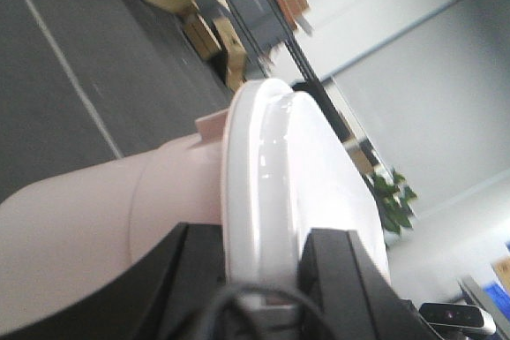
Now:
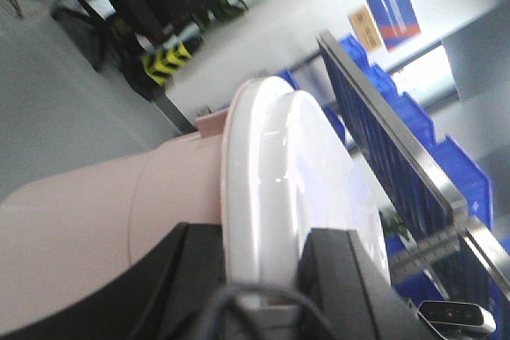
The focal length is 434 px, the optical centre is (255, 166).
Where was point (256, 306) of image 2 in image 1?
[256, 306]
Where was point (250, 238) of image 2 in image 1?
[250, 238]
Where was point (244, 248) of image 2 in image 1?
[244, 247]
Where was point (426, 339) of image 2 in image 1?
on the gripper
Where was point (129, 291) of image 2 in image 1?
on the gripper
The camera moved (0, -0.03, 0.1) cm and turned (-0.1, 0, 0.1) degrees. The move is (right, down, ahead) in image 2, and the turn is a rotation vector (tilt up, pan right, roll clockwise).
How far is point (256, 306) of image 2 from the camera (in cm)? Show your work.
Match in image 1: (256, 306)
Lens distortion: small
With the camera's turn undone = (256, 306) rotated by (0.1, 0, -0.1) degrees = (256, 305)
Parallax in y = 305 − 306 = -1 px, too small to triangulate
Estimated depth ≈ 10.4 cm
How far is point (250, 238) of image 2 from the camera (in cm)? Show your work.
Match in image 1: (250, 238)
Lens distortion: small
With the camera's turn undone = (250, 238) rotated by (0.1, 0, -0.1) degrees = (250, 237)
Parallax in y = 237 − 238 = -1 px, too small to triangulate
Estimated depth ≈ 11.0 cm
